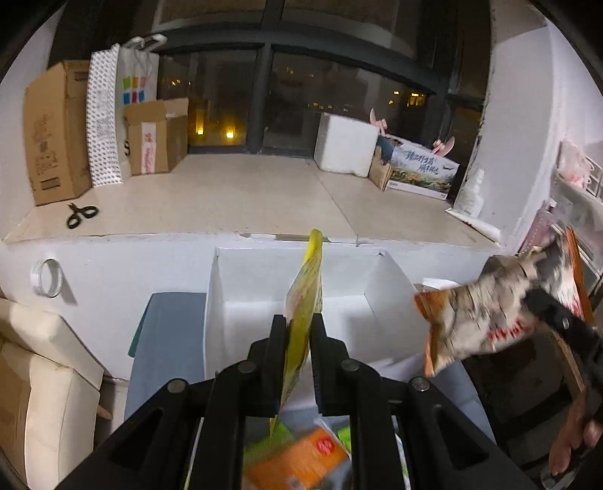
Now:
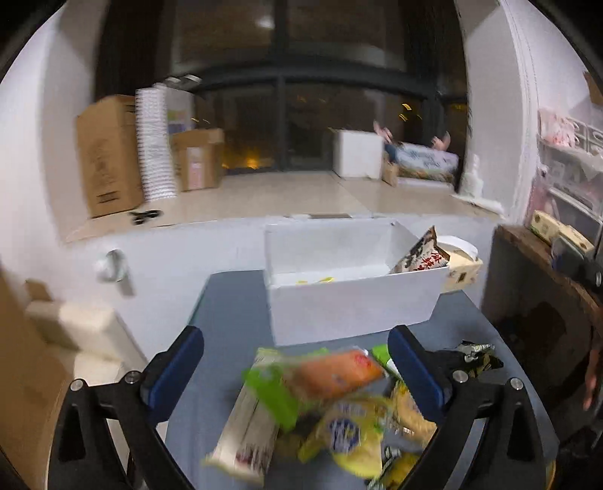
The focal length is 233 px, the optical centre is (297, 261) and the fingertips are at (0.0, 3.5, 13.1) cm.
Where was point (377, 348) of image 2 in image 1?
[342, 431]
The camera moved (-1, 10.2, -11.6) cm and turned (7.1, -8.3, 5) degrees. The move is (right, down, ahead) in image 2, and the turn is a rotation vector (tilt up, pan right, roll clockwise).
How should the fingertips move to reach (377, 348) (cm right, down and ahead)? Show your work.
Same point in image 1: (342, 431)
Lens distortion: too large to triangulate
Depth by eye ≈ 30.4 cm
Right of the camera ≈ 11.6 cm
Down from the camera ≈ 12.5 cm
Offset = (right, down, depth) − fingertips = (11.6, 12.5, 30.4) − (0.0, 3.5, 13.1) = (11.6, 9.0, 17.3) cm
Between the fingers? no
